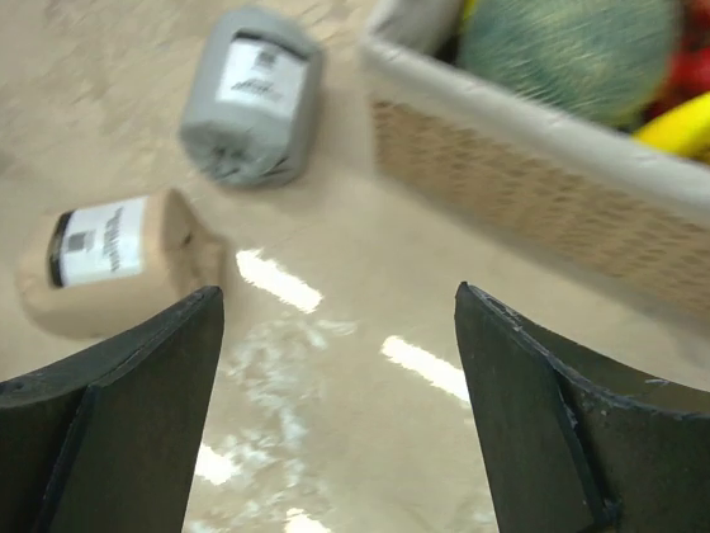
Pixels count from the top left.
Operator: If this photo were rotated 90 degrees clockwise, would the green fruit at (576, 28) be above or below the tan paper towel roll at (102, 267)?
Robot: Below
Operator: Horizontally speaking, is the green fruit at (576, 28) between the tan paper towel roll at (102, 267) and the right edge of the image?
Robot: Yes
